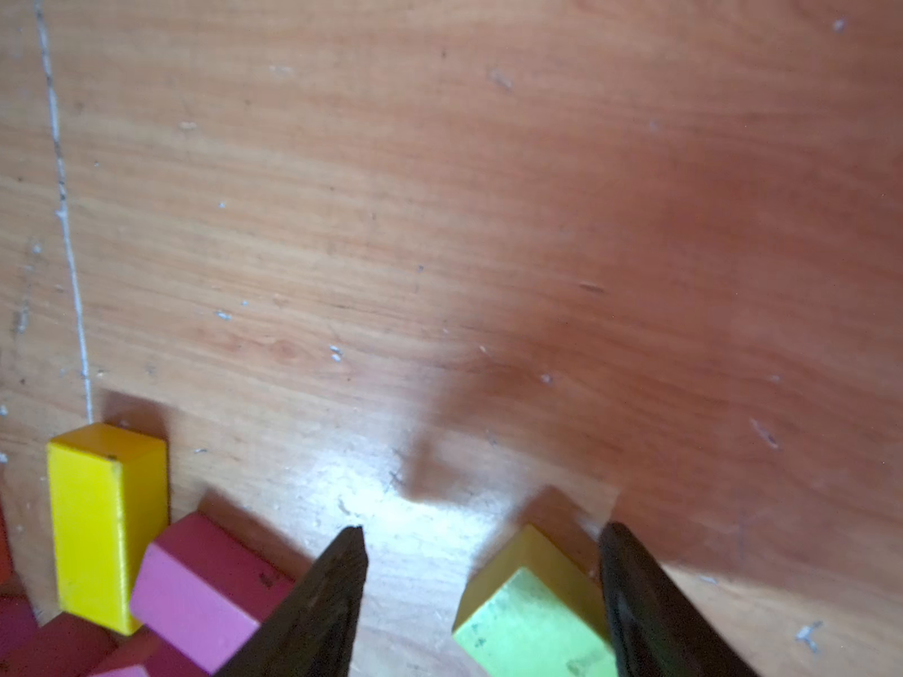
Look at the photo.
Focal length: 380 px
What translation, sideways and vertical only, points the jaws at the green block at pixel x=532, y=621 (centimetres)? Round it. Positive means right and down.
1, 1
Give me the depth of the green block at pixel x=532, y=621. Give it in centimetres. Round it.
9
